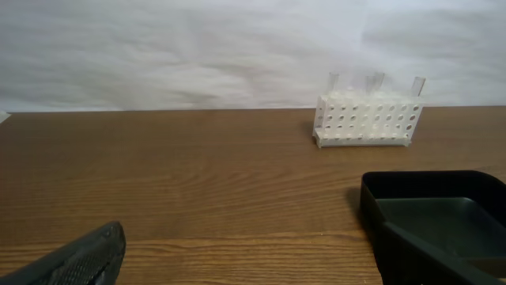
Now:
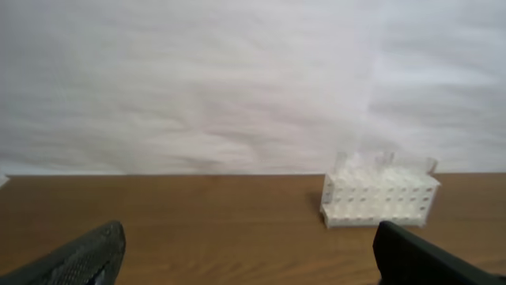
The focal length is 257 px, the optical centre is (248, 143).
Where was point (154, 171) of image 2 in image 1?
[152, 107]
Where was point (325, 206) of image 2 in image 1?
[317, 129]
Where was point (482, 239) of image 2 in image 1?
[460, 153]
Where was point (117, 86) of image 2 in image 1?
[109, 15]
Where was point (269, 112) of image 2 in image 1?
[264, 42]
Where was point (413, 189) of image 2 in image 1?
[401, 108]
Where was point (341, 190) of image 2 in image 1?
[332, 109]
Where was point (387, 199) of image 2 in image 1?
[376, 118]
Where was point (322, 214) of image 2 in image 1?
[314, 137]
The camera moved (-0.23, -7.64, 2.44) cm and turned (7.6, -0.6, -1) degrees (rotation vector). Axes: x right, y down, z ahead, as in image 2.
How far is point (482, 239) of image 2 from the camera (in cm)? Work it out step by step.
Same point in image 1: (460, 153)
Lens distortion: small
With the camera's turn undone = (460, 153) rotated by (-7.6, 0.6, 1) degrees = (467, 192)
Parallax in y = 192 - 239 = -47 px
Pixels from centre = 192 - 143 = 49 px
Depth = (focal length * move down - pixels from centre * move ahead) / parallax = (257 * (-7.64) - 49 * 2.44) / (-47) = (-1963.48 - 119.56) / (-47) = -2083.04 / (-47) = 44.3 cm
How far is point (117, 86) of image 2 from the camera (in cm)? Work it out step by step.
Same point in image 1: (109, 15)
Lens distortion: small
With the camera's turn undone = (109, 15) rotated by (-7.6, 0.6, 1) degrees = (122, 53)
Parallax in y = 53 - 86 = -33 px
Pixels from centre = 53 - 143 = -90 px
Depth = (focal length * move down - pixels from centre * move ahead) / parallax = (257 * (-7.64) - (-90) * 2.44) / (-33) = (-1963.48 - (-219.6)) / (-33) = -1743.88 / (-33) = 52.8 cm
